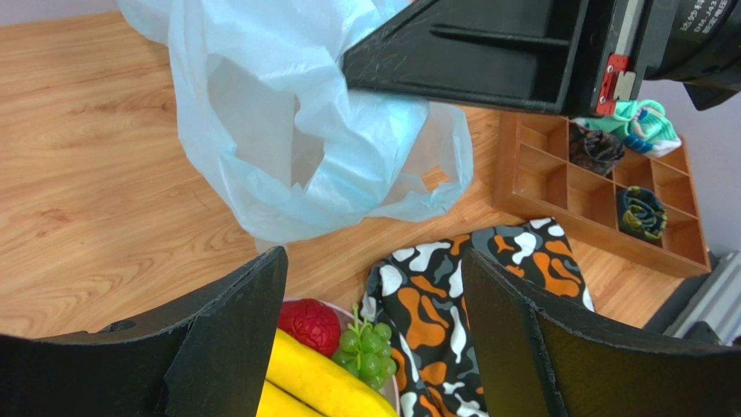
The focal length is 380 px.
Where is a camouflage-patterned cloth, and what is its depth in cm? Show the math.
Pixel: (595, 146)
Endpoints: (569, 143), (620, 159)
Size in pixels = sqrt((620 - 569)^2 + (159 - 143)^2) = 53 px
Real size: about 8.3 cm
Distance = focal length * real size / size in pixels = 380 * 8.3 / 53 = 59.5 cm
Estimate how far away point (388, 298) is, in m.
0.395
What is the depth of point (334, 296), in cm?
41.1
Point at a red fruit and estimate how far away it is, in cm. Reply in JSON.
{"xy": [307, 320], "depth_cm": 32.5}
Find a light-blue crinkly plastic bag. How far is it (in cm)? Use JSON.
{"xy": [312, 152], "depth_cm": 16.2}
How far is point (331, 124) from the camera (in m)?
0.137
